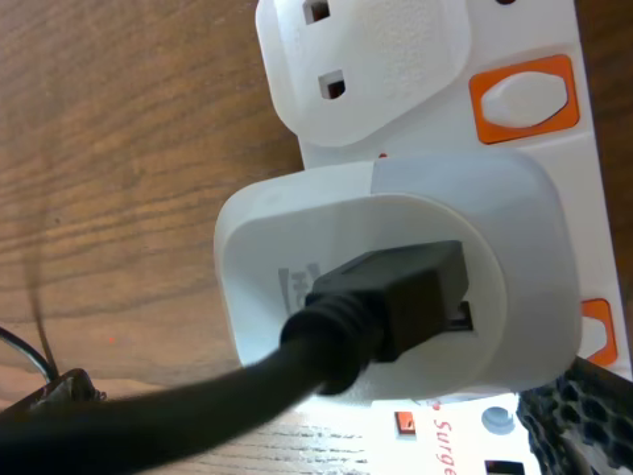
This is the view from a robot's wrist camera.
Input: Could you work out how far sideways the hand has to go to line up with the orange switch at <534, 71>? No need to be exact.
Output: Right 0.05 m
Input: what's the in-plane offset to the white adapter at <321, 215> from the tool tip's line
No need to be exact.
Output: Right 0.00 m and up 0.04 m
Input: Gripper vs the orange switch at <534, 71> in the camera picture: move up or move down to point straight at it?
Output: Up
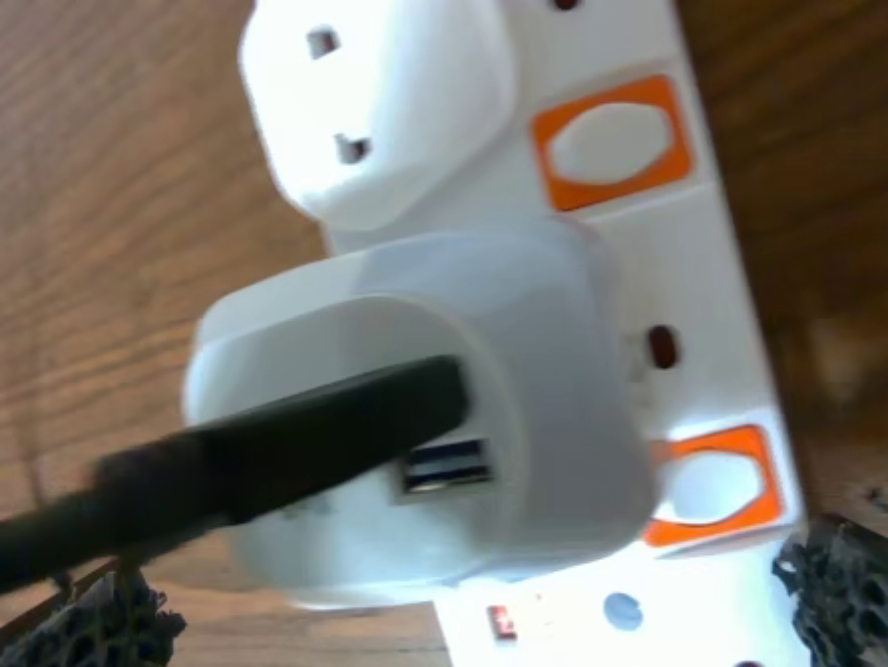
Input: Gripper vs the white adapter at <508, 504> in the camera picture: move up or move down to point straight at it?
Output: Up
